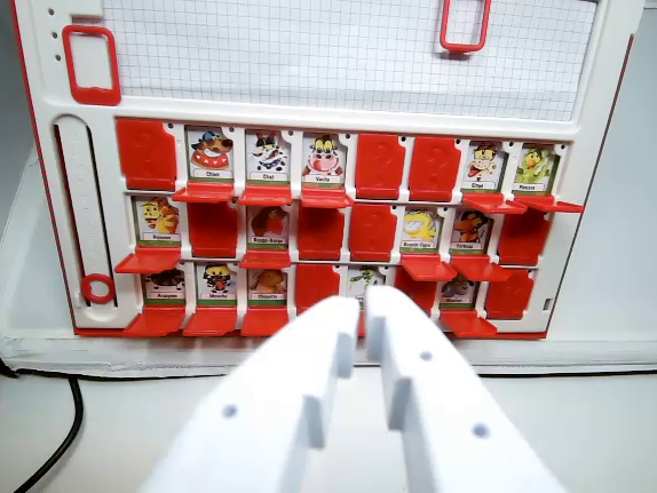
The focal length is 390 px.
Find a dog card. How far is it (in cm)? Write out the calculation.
Position in the image: (208, 149)
Opposite edges: (209, 128), (209, 181)
Span in pixels = 181 - 128 = 53 px
Physical span ≈ 2.9 cm
Distance = focal length · physical span / span in pixels = 390 · 2.9 / 53 = 21.3 cm
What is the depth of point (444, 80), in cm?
21.7
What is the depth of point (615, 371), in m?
0.287
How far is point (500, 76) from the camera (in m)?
0.217
